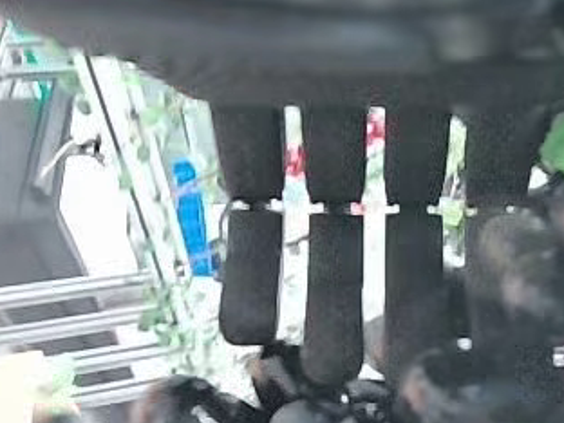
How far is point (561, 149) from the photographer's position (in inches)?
4.26

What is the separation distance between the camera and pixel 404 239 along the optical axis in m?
0.119

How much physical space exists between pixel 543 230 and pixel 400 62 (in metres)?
0.034

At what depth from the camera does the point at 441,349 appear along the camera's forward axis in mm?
82

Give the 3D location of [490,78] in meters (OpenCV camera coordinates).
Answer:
(0.024, -0.015, 0.063)

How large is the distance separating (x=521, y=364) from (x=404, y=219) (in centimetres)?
5.3

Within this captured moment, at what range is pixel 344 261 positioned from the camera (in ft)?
0.405

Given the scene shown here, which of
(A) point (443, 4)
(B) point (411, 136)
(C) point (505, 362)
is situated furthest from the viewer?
(B) point (411, 136)

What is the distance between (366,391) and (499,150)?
0.179 ft

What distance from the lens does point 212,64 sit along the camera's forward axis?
68 millimetres

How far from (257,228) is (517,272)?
0.216 ft

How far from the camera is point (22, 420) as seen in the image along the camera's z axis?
2.201ft

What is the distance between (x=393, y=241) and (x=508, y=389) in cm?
5.3

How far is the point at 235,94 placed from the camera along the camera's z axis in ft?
0.272

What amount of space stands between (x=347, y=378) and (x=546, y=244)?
0.052 metres

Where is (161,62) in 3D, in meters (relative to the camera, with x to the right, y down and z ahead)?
(-0.013, -0.017, 0.069)

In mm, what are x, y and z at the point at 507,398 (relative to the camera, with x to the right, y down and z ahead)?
(32, 26, 71)

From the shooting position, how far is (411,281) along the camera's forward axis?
0.112 metres

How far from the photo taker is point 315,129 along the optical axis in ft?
0.399

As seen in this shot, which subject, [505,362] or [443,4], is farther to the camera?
[505,362]

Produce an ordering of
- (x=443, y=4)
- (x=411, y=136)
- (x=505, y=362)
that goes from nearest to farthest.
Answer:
1. (x=443, y=4)
2. (x=505, y=362)
3. (x=411, y=136)
